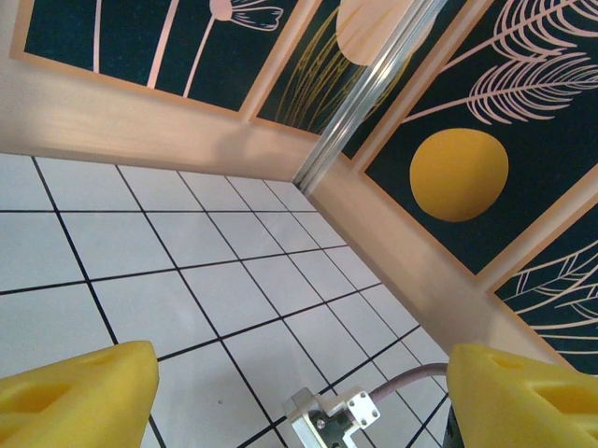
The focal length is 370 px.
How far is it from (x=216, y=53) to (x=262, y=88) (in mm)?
115

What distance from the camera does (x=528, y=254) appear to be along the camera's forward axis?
0.628 metres

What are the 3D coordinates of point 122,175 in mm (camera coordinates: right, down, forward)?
(-242, -71, 510)

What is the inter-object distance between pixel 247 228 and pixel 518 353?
1.698ft

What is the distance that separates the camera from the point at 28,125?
1.437ft

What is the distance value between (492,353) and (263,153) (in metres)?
0.700

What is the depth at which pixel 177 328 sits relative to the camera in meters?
0.370

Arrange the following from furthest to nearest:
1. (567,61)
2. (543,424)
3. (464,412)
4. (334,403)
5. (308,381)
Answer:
(567,61) → (308,381) → (334,403) → (464,412) → (543,424)

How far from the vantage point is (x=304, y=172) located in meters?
0.874

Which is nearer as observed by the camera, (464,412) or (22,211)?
(464,412)

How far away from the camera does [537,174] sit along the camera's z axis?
0.617 meters

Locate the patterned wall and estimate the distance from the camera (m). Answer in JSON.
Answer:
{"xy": [458, 173], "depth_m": 0.693}

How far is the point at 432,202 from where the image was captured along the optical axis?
0.725 m

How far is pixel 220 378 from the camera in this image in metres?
0.354

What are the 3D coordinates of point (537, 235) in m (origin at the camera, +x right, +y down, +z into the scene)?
(0.407, 0.016, 0.620)

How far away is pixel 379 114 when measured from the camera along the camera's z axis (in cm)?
78.4

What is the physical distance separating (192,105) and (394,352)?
48.1cm
